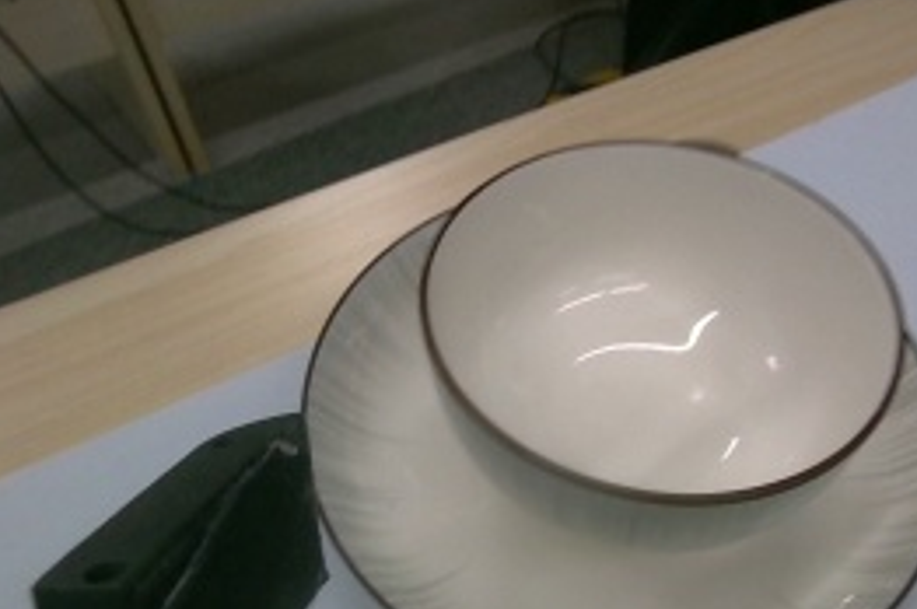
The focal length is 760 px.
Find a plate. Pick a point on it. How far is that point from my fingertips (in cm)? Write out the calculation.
Where the fingertips would meet: at (625, 449), depth ≈ 11.4 cm
Plate: at (624, 600), depth ≈ 20.3 cm
Ahead = object depth - fingertip depth = 20.3 - 11.4 = 8.9 cm
Right of the fingertips ≈ 0.8 cm
Down from the fingertips ≈ 4.6 cm
Total distance = √(ahead² + right² + down²) = √(8.9² + 0.8² + 4.6²) = 10.1 cm
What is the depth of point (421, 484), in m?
0.220
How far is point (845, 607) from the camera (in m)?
0.188
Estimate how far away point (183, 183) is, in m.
1.271
